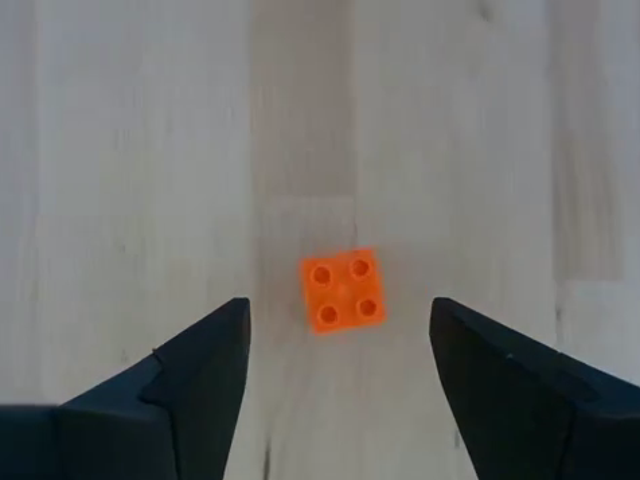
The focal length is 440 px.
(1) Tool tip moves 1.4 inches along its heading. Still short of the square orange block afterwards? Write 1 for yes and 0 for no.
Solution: 1
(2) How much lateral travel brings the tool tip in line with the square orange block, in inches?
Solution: Right by 0.3 inches
